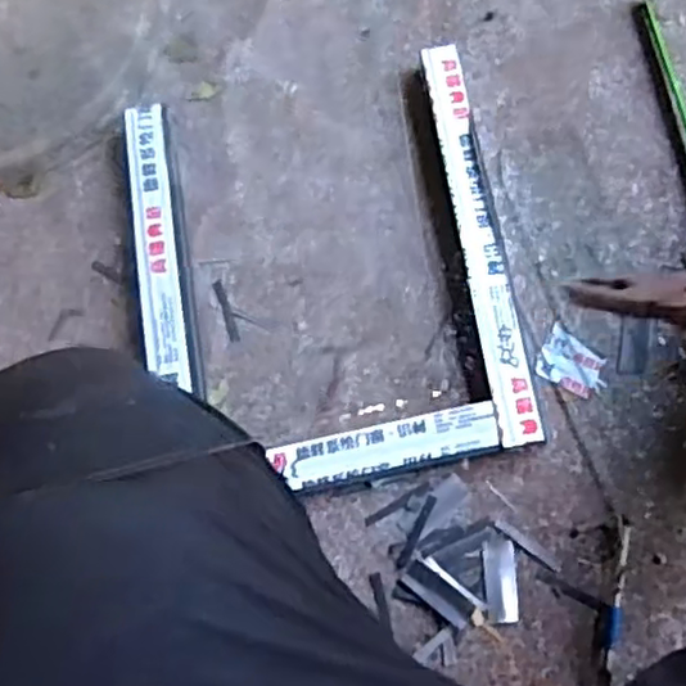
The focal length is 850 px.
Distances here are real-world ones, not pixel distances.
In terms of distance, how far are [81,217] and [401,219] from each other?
1.230ft

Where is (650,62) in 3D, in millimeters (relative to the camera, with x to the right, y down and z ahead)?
(368, -336, 968)

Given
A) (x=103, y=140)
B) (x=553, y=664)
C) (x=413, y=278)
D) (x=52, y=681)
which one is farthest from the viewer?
(x=103, y=140)

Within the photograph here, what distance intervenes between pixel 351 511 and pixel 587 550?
0.244 m

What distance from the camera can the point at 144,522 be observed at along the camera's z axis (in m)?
0.403

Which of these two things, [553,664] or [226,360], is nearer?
[553,664]

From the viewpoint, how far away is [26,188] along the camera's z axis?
3.439ft

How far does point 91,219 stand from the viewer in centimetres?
103.4

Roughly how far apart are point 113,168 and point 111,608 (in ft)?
2.425

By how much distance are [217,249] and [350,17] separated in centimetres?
34.5

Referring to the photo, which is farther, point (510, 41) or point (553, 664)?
point (510, 41)

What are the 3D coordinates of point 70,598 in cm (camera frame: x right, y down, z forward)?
(-11.6, 11.0, 38.6)

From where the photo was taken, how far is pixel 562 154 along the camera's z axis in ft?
3.164

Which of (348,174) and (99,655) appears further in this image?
(348,174)

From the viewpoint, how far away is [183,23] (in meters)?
1.073

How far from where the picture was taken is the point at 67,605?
0.385m

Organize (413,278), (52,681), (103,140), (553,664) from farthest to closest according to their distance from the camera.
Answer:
(103,140), (413,278), (553,664), (52,681)

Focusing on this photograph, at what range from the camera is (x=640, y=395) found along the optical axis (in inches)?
33.61

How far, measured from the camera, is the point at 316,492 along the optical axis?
2.837ft

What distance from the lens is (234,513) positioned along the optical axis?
17.34 inches

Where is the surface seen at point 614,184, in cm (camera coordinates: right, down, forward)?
(31.2, -18.3, 93.7)

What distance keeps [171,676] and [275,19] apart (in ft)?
2.862

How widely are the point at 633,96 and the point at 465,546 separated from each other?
0.557m
